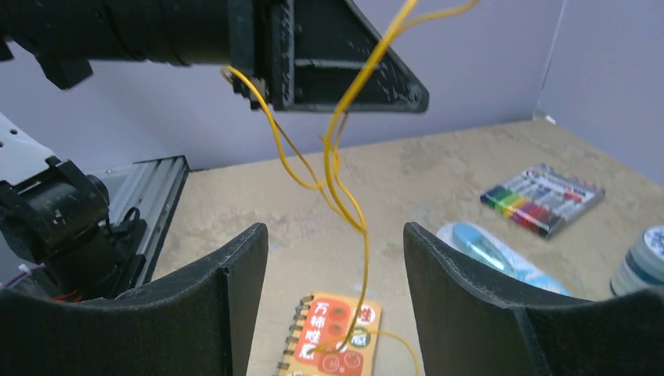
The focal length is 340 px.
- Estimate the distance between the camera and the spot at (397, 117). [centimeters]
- Maybe 68.2 centimeters.
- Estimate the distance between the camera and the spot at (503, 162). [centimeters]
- Maybe 55.7 centimeters.
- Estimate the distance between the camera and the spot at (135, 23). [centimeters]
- Maybe 15.2 centimeters.
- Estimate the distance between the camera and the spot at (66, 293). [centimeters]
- Maybe 38.0 centimeters.
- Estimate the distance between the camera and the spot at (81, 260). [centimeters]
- Maybe 36.8 centimeters.
